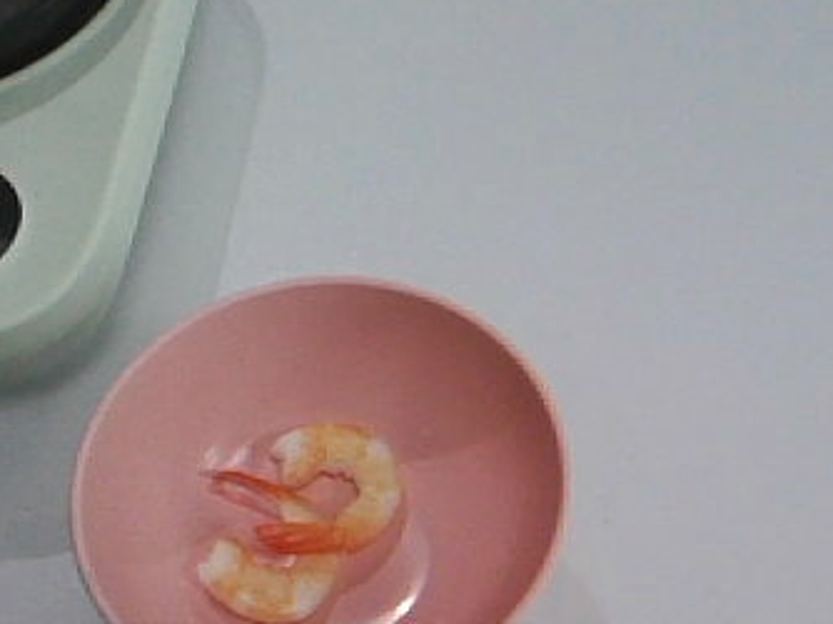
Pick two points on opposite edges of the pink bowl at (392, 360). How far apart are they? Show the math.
Real span ≈ 13.1 cm
Edges: (73, 497), (564, 497)
Span in the image = 564 - 73 = 491 px
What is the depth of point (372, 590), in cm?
36.5
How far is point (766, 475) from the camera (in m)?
0.39
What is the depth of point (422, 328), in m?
0.36
